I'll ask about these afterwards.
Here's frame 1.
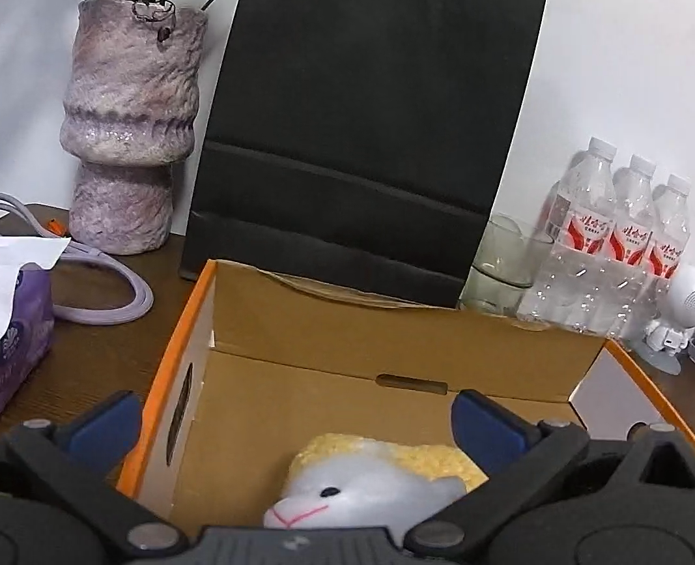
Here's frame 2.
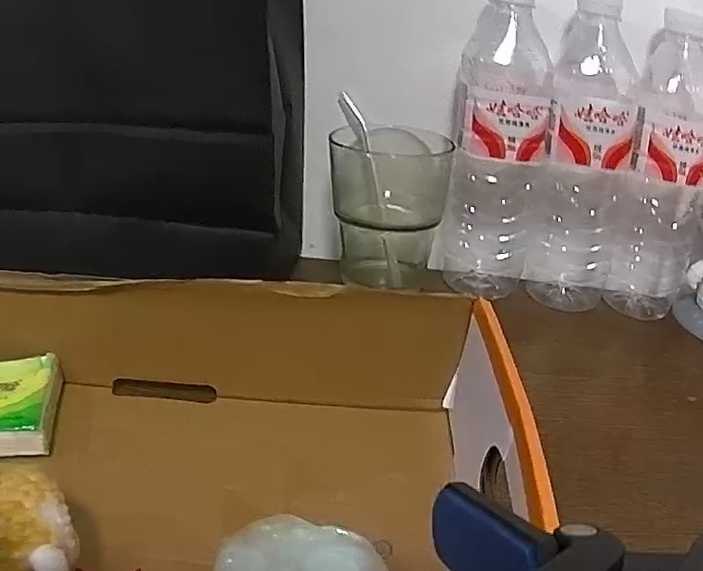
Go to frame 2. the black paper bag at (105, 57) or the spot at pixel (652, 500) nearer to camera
spot at pixel (652, 500)
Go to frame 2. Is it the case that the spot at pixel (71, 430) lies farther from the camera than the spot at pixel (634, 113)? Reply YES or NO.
NO.
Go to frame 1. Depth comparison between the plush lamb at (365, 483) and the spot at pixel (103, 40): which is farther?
spot at pixel (103, 40)
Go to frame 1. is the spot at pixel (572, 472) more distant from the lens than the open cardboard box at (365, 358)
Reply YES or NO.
NO.
